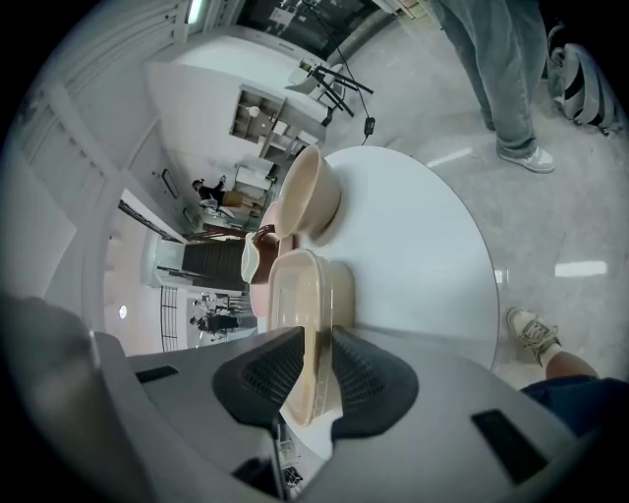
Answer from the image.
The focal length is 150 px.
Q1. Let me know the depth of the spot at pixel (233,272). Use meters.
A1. 4.444 meters

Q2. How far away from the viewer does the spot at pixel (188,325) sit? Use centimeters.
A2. 541.5 centimeters

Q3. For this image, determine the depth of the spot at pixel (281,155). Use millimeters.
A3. 2458 millimeters

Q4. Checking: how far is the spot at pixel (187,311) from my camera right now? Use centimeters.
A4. 553.3 centimeters

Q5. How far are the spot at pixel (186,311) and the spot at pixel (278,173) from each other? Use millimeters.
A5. 7587 millimeters

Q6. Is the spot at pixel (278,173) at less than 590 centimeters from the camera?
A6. Yes

